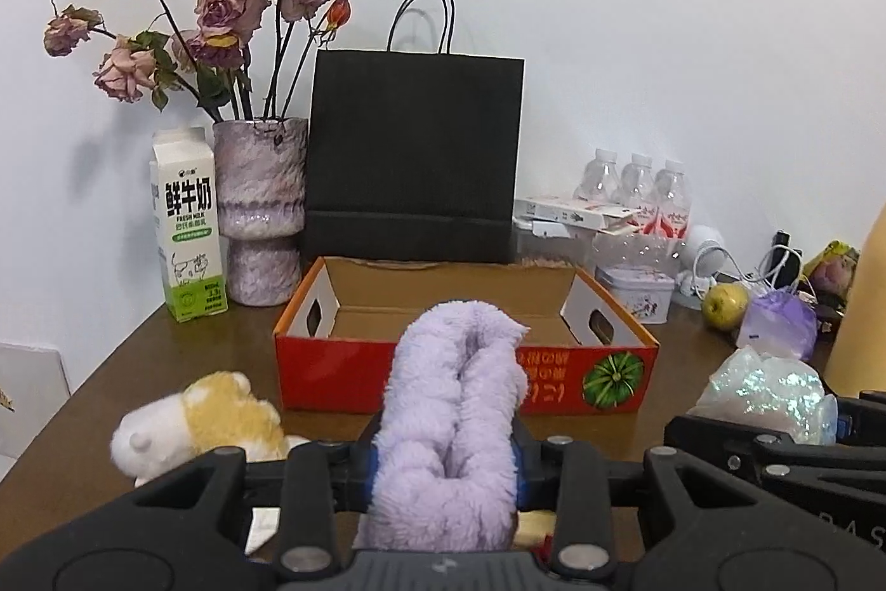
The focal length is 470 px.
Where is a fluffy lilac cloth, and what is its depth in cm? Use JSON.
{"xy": [449, 421], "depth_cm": 11.7}
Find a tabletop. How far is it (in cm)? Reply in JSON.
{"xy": [99, 428], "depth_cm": 31.6}
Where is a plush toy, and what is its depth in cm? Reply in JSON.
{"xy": [194, 428], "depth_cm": 27.8}
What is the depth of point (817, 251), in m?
0.752
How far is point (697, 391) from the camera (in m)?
0.448
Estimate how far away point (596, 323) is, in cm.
51.5
